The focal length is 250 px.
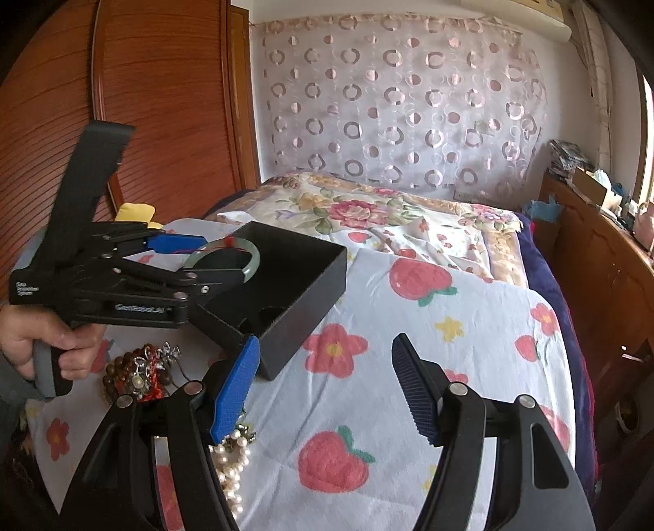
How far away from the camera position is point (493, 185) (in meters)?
1.538

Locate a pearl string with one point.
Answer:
(233, 461)

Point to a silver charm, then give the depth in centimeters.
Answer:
(143, 367), 16.4 centimeters

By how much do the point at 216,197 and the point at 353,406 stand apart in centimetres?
125.5

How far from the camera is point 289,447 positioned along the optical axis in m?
0.145

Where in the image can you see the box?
[302, 286]

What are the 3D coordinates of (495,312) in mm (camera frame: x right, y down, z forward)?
(188, 41, 231)

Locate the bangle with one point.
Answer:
(254, 257)

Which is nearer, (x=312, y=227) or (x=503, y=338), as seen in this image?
(x=503, y=338)

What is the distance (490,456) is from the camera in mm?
119

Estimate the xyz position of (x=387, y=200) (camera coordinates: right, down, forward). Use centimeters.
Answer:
(29.9, -36.7, 116.9)

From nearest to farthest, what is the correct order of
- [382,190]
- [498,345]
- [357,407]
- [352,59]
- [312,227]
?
[357,407]
[498,345]
[312,227]
[382,190]
[352,59]

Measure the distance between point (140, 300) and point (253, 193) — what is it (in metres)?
1.207

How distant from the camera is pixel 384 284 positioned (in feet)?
0.911

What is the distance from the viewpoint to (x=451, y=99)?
1317 millimetres

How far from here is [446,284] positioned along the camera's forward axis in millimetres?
271

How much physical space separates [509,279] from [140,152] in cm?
138.7

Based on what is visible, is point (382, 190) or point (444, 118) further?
point (444, 118)

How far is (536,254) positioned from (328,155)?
172.0cm

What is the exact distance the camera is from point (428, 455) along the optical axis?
13.2 cm

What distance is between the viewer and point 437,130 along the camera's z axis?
4.945 ft
